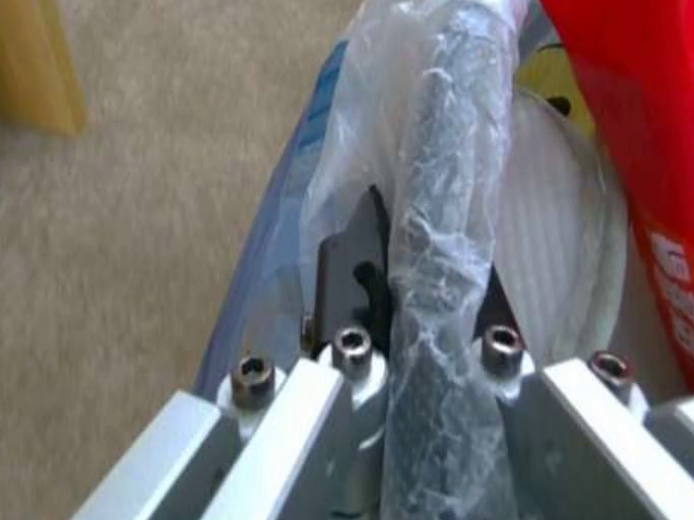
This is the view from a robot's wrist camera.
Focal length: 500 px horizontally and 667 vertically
Relative to the camera, pixel 617,182 sits at a depth of one hundred thirty-five millimetres.
The camera sees pixel 119,113 at a depth of six hundred millimetres.
Pixel 295,197 is at a depth of one hundred thirty-nine millimetres.
